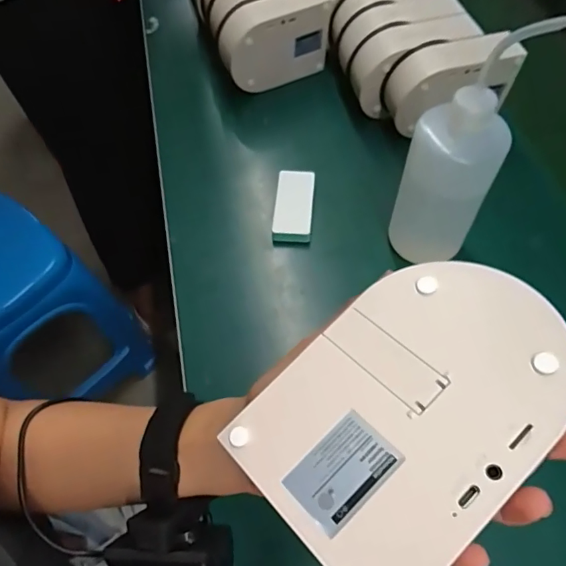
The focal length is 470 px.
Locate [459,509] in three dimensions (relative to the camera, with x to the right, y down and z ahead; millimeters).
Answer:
(63, 81, 163)

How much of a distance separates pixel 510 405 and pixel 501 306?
0.04m

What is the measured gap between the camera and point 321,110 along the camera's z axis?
0.63 meters

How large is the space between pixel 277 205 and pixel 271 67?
0.21m

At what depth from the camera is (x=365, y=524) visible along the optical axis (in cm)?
16.8

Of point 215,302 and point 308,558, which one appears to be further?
point 215,302

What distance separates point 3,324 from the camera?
827 mm

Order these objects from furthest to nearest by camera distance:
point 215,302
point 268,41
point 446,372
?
point 268,41 > point 215,302 > point 446,372

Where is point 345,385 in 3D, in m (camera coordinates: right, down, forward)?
(0.026, 0.044, 0.198)

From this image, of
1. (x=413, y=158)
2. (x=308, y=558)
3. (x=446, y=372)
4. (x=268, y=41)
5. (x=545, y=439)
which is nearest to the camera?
(x=545, y=439)

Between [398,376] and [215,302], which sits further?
[215,302]

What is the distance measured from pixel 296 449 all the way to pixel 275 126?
496 millimetres

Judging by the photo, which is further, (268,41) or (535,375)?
(268,41)

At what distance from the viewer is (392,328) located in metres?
0.21

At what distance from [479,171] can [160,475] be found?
330 millimetres

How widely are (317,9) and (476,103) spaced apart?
1.046 feet

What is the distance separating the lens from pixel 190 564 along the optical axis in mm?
241

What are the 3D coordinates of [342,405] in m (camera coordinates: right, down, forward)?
(0.025, 0.052, 0.193)

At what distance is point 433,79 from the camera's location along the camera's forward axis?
51.9 cm

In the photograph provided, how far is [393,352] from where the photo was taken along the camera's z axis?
20.0 centimetres

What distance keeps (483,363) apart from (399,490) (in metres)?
0.06

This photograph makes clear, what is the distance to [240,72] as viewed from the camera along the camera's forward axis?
0.60 m

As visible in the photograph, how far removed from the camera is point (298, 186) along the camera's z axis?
543mm
